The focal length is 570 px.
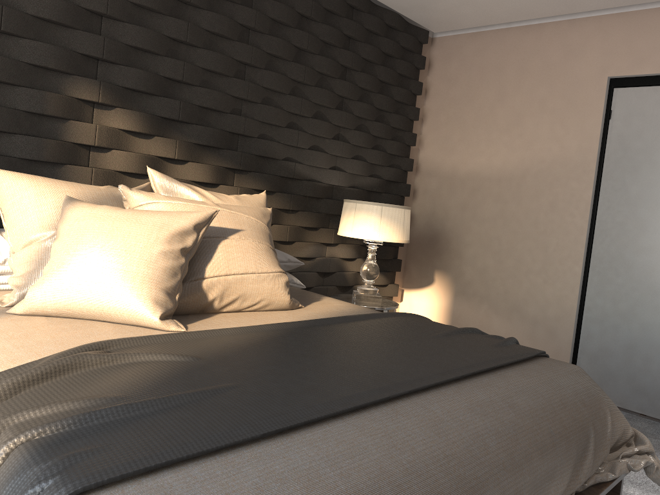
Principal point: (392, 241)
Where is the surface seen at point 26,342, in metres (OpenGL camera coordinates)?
(-0.96, -0.26, -1.48)

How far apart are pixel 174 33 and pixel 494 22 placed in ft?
7.45

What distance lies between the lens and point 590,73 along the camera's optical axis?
3737 millimetres

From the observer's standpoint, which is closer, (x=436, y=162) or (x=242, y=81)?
(x=242, y=81)

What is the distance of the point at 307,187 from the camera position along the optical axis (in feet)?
12.0

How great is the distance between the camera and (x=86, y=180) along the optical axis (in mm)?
2597

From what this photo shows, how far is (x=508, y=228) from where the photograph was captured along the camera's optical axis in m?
4.08

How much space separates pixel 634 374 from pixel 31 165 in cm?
346

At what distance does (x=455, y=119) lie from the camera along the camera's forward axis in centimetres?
441

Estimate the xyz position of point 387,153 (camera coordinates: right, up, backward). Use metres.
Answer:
(-0.03, 0.66, -4.25)

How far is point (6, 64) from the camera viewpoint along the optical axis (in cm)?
231

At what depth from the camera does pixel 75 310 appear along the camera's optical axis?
169 cm

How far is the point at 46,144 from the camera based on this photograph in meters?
2.45

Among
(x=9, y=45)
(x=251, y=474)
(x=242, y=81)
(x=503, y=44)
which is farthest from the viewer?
(x=503, y=44)

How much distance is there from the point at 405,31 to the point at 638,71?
1.68 m

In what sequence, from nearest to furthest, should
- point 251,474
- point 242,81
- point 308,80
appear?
1. point 251,474
2. point 242,81
3. point 308,80

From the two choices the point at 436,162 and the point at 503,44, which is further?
the point at 436,162

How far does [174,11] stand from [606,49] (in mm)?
2619

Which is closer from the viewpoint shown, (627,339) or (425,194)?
(627,339)

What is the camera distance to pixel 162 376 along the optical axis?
1.28 meters

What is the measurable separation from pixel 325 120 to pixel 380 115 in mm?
566

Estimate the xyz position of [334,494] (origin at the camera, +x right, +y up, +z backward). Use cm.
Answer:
(-10, -45, -101)

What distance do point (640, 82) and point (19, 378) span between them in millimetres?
3589
